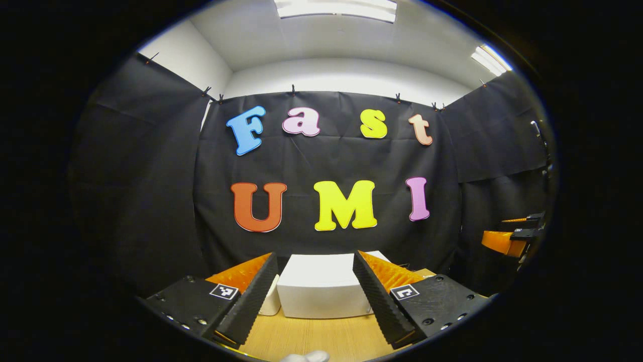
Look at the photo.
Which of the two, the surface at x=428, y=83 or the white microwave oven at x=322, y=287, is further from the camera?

The surface at x=428, y=83 is further away.

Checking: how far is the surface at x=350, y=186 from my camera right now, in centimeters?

Close to 82.6 cm.

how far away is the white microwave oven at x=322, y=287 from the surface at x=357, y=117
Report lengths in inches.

Around 38.6 in, point to point.

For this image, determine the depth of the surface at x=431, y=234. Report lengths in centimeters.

Somewhere near 78.3 cm.

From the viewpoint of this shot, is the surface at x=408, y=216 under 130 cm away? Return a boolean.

true

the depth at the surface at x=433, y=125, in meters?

Approximately 0.932 m.

